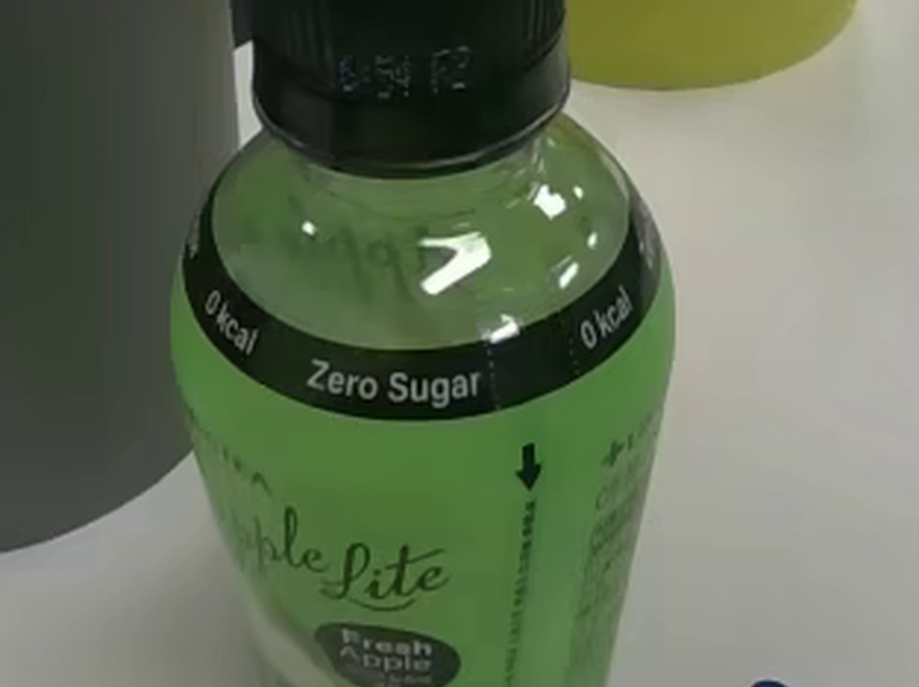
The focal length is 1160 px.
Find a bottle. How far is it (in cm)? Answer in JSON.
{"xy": [424, 368], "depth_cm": 11.8}
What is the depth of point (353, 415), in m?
0.121
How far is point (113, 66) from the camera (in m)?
0.227
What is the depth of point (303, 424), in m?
0.123
